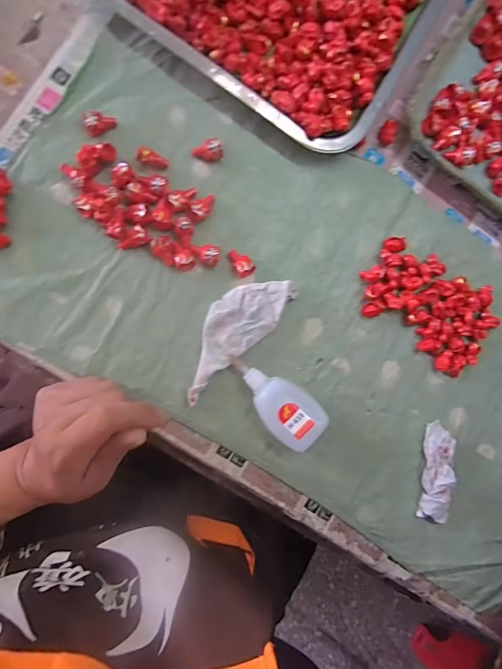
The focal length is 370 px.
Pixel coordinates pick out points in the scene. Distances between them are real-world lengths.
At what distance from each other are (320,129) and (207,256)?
144 mm

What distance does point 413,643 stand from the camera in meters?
1.196

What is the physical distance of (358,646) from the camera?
1.165 meters

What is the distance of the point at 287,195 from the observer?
12.97 inches

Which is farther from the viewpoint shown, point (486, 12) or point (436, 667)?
point (436, 667)

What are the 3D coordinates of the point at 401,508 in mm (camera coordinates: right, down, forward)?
(141, 163, 350)

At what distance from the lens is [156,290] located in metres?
0.318

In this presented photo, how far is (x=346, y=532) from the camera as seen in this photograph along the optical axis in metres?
0.343

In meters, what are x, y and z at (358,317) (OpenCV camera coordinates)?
(0.099, -0.016, 0.343)

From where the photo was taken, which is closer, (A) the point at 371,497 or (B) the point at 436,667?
(A) the point at 371,497

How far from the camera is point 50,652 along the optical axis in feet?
0.660

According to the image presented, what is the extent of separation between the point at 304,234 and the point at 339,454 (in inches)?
7.91

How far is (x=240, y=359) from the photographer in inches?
12.69

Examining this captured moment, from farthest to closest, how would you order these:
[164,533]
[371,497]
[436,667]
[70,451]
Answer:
[436,667] → [371,497] → [164,533] → [70,451]

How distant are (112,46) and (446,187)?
32.1 cm

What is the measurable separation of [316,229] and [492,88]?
0.674ft

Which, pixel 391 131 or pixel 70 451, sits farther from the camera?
pixel 391 131

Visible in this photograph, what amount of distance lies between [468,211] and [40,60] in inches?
15.78

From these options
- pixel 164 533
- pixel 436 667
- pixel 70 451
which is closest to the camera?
pixel 70 451

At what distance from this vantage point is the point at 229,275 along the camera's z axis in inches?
12.90

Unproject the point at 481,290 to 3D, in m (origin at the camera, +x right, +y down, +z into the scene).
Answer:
(0.218, -0.042, 0.352)

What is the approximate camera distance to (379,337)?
348mm

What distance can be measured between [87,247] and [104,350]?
88mm
